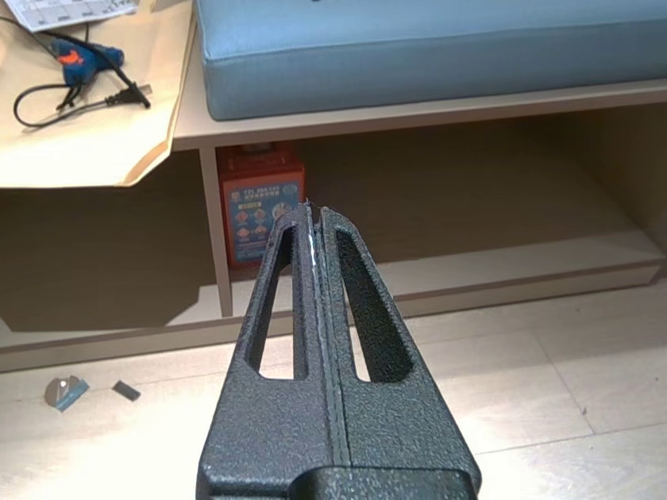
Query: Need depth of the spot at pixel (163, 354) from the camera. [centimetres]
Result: Around 84.4 centimetres
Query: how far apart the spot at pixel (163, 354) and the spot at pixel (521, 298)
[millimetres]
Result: Around 646 millimetres
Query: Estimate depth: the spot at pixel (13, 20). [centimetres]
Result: Around 65.1 centimetres
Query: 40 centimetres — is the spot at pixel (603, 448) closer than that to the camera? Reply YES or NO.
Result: NO
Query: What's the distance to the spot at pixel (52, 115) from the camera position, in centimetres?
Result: Around 57.0 centimetres
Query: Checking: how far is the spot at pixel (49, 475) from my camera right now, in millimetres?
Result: Around 703 millimetres
